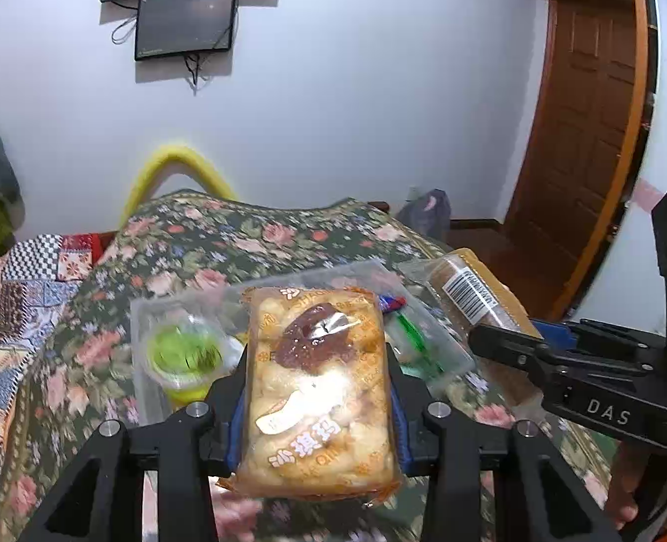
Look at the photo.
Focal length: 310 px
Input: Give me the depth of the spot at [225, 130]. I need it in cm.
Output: 115.4 cm.
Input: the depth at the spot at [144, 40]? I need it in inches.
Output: 28.7 in.
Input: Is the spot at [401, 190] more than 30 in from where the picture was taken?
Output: Yes.
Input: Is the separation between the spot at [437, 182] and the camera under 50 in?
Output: No.
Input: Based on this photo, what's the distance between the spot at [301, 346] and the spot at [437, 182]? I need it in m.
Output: 1.837 m.
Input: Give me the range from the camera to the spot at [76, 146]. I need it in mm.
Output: 884 mm.
